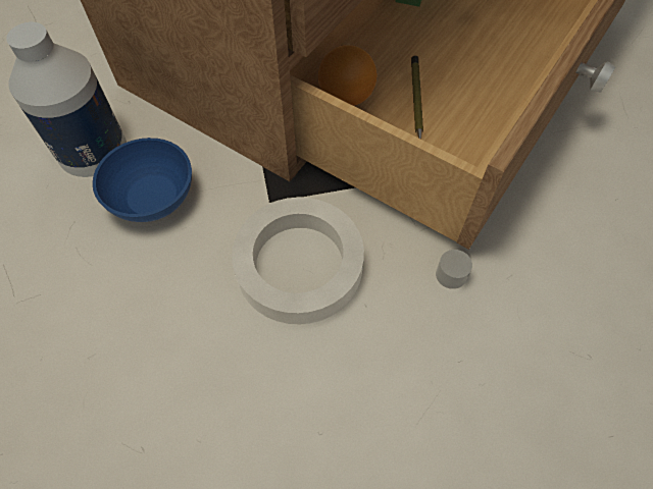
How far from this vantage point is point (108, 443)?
16.25 inches

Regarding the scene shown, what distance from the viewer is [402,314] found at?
0.463m

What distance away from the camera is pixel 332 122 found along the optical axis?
457 millimetres

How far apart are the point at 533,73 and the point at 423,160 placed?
0.237 m

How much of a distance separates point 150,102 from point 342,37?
0.700 feet

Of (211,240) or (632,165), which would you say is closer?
(211,240)

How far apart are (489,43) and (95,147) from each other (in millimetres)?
418

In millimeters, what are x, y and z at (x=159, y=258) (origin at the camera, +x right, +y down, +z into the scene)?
(-147, 12, 490)

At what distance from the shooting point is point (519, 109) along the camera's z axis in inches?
17.16

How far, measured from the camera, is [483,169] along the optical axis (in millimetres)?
407

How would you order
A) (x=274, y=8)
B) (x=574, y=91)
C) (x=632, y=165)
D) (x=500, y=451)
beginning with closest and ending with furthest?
(x=274, y=8)
(x=500, y=451)
(x=632, y=165)
(x=574, y=91)

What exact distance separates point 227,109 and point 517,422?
354 millimetres

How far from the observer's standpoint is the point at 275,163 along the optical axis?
1.703 feet

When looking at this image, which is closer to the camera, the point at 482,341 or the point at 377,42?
the point at 482,341

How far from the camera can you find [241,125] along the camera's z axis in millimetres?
504

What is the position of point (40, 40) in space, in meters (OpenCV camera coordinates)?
(-0.220, -0.157, 0.428)

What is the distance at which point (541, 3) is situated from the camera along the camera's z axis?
2.079 feet
